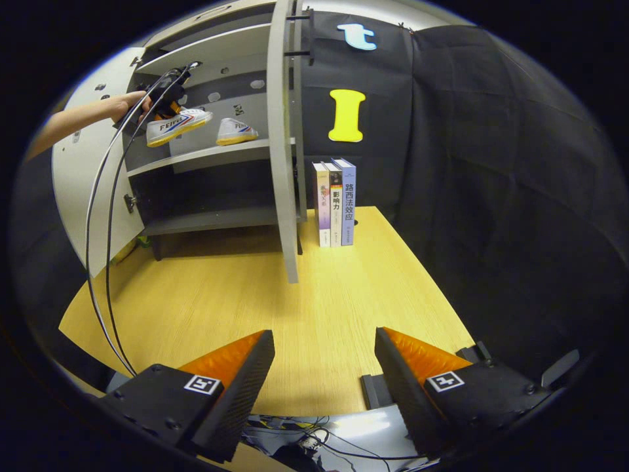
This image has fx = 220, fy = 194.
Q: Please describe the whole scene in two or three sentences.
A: A light wooden tabletop is surrounded by black cloth, with an open grey-and-white cabinet on the left and three upright books beside it. An arm reaches in from the left with a dark gripper device that holds a white shoe at a cabinet shelf, where a second white shoe rests. A blue shape and a yellow shape are on the black backdrop, and two black gripper fingers with orange inner surfaces appear in the foreground.
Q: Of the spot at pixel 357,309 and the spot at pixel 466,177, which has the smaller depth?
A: spot at pixel 357,309
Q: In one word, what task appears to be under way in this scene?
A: Organizing
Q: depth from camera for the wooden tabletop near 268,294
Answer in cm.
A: 43.2
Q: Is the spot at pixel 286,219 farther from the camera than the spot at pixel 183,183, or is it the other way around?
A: spot at pixel 183,183
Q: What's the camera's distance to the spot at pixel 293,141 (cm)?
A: 39.1
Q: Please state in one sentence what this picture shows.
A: A hand-held gripper holds a white shoe beside another white shoe in an open cabinet, which stands on a wooden tabletop near a few upright books.
